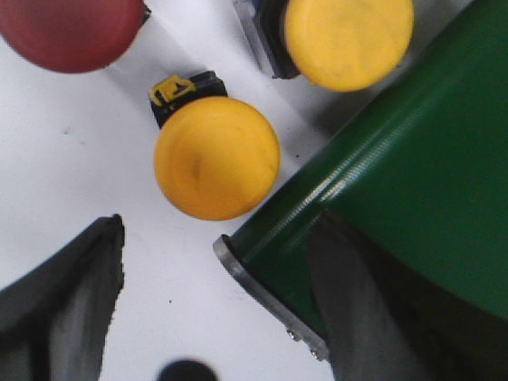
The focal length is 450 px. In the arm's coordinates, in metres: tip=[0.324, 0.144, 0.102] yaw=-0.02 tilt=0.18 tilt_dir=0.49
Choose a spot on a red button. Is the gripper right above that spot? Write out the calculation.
Red button: pixel (66, 4)
Going straight down, the gripper lands at: (204, 231)
Error right in the picture ≈ -0.037 m
Error up in the picture ≈ 0.065 m
Picture right, in the arm's axes = (cos(yaw), sin(yaw)) = (cos(-0.02), sin(-0.02)) = (1.000, -0.020)
Picture up, in the arm's axes = (-sin(yaw), cos(yaw)) = (0.020, 1.000)
Move = error right × picture right + error up × picture up = -0.037 × (1.000, -0.020) + 0.065 × (0.020, 1.000) = (-0.036, 0.066) m
Goal = tip + move = (0.324, 0.144) + (-0.036, 0.066) = (0.288, 0.210) m
Length of the move = √((-0.036)² + 0.066²) = 0.075 m
Lined up (within 0.02 m)? 0.075 ≥ 0.02, so no
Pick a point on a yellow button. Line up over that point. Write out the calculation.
Yellow button: pixel (349, 9)
Going straight down, the gripper lands at: (204, 231)
Error right in the picture ≈ 0.039 m
Error up in the picture ≈ 0.067 m
Picture right, in the arm's axes = (cos(yaw), sin(yaw)) = (cos(-0.02), sin(-0.02)) = (1.000, -0.020)
Picture up, in the arm's axes = (-sin(yaw), cos(yaw)) = (0.020, 1.000)
Move = error right × picture right + error up × picture up = 0.039 × (1.000, -0.020) + 0.067 × (0.020, 1.000) = (0.040, 0.066) m
Goal = tip + move = (0.324, 0.144) + (0.040, 0.066) = (0.364, 0.210) m
Length of the move = √(0.040² + 0.066²) = 0.077 m
Lined up before moving (within 0.02 m)? 0.077 ≥ 0.02, so no
